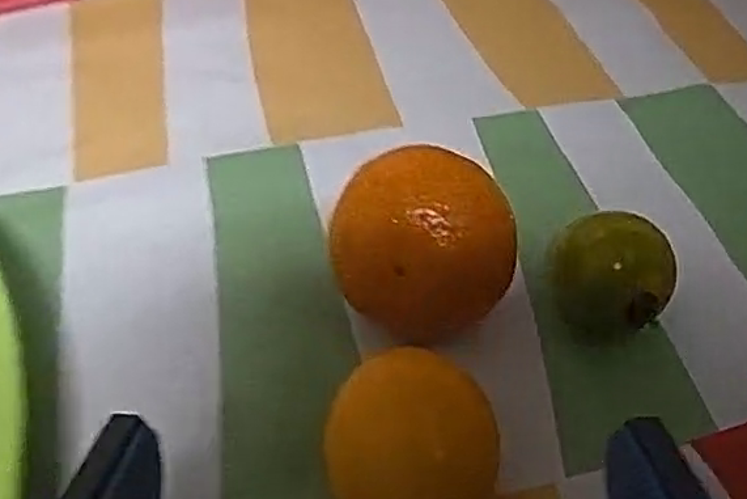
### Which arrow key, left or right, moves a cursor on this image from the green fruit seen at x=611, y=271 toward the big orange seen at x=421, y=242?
Left.

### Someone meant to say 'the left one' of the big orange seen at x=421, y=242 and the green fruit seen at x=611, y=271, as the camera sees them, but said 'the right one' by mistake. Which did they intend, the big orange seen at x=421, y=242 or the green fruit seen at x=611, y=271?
The big orange.

